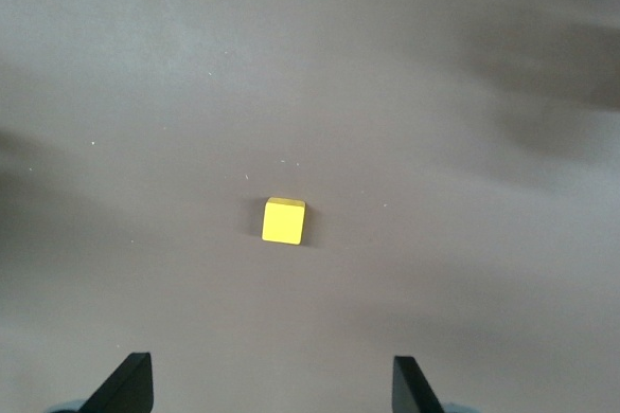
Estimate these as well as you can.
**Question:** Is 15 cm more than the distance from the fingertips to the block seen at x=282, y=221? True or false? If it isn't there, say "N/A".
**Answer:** False.

